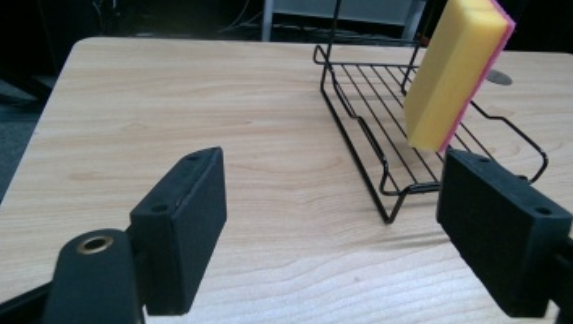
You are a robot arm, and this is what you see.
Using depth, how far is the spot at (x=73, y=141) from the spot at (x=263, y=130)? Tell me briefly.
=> Approximately 15.8 cm.
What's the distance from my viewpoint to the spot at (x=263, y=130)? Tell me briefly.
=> Looks like 33.3 cm.
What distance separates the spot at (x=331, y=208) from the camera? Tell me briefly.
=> About 27.4 cm from the camera.
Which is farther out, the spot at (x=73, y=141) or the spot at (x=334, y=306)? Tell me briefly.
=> The spot at (x=73, y=141) is further.
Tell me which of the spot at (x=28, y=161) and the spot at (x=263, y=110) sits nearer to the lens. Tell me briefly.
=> It looks like the spot at (x=28, y=161) is nearer.
